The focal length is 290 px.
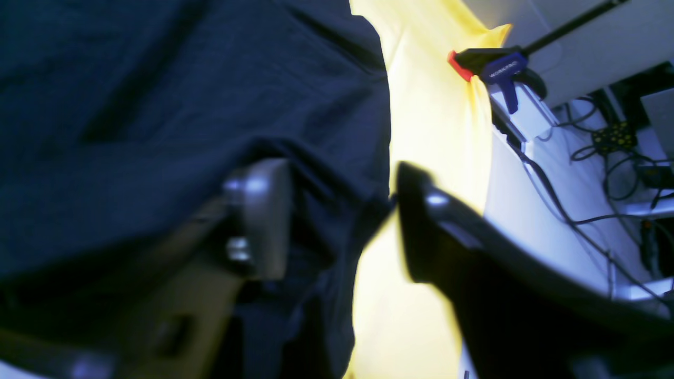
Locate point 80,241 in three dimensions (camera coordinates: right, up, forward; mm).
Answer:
(-140, -28, 156)

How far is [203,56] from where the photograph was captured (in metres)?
0.24

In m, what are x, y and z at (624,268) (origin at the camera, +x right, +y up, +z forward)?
(0.814, -0.222, 0.806)

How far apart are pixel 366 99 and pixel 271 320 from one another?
0.836 ft

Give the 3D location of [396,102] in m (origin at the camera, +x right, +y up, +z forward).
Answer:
(0.077, 0.115, 0.381)

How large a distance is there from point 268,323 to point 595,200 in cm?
96.2

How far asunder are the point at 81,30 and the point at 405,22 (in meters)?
0.40

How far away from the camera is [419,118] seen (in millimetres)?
404

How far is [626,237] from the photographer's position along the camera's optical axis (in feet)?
2.90

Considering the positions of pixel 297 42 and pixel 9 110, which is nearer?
pixel 9 110

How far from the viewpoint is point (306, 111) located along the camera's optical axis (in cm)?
28.7

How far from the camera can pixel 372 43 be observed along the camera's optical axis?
36.1 centimetres

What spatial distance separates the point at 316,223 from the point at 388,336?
5.96 inches

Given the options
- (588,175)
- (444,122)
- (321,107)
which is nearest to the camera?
(321,107)

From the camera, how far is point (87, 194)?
0.546ft

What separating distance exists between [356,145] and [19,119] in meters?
0.26

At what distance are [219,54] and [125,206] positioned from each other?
0.505ft

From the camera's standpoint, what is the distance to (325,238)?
0.779 feet

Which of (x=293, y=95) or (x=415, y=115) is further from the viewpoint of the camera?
(x=415, y=115)

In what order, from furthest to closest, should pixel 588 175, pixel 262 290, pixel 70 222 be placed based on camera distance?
pixel 588 175 → pixel 262 290 → pixel 70 222

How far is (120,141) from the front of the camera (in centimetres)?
19.5

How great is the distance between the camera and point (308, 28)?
1.036ft

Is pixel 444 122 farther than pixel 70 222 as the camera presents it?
Yes
